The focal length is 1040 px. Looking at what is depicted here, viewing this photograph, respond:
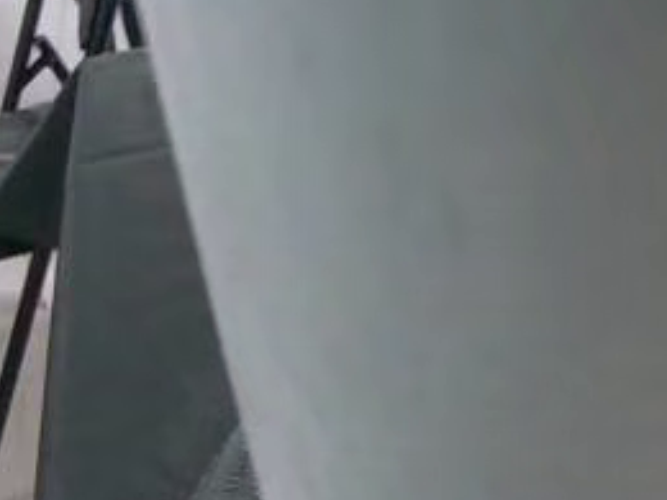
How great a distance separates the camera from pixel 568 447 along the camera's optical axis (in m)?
0.05

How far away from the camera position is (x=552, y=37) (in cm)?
3.9

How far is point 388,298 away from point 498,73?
0.01 metres

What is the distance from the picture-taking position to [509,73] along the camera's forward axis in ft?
0.13

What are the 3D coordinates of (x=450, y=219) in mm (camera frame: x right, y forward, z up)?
(5, 44, 1)

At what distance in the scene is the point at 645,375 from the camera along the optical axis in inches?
1.78

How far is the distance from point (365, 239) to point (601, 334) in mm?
11

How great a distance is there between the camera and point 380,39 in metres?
0.04

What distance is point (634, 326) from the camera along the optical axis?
0.04 metres

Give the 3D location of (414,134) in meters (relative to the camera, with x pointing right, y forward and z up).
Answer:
(0.003, 0.043, 0.005)

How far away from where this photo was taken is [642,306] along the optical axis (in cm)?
4.4

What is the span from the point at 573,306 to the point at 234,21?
0.02 m

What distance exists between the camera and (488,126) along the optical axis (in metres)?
0.04

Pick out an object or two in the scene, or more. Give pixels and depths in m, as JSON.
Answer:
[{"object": "leg", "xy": [640, 185], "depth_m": 0.041}]
